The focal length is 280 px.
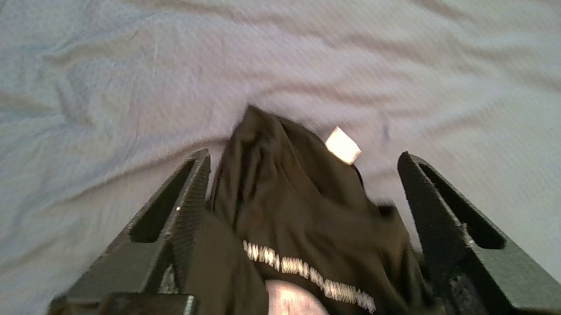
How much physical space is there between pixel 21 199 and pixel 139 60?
0.169 m

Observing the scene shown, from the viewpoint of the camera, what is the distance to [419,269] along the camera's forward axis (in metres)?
0.259

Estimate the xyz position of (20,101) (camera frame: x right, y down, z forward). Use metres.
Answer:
(-0.253, -0.057, 0.267)

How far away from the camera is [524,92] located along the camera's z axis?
0.320 m

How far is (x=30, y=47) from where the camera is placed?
0.902ft

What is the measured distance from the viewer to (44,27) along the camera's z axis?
0.279 metres

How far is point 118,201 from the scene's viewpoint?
26.2cm

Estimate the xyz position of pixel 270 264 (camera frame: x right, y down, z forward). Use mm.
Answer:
(-11, 97, 261)

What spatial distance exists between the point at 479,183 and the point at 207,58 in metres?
0.321

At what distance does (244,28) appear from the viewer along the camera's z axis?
29.8 centimetres

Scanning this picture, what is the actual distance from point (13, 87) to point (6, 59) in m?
0.030

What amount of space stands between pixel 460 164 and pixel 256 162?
8.80 inches

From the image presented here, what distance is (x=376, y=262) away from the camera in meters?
0.254

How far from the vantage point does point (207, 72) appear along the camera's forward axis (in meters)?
0.286

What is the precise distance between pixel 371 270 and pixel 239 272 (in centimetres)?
11.9

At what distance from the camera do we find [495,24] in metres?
0.323

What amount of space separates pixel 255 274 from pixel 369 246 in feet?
0.347

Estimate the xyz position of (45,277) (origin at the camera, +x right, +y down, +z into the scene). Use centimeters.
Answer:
(-21.1, 10.5, 24.7)
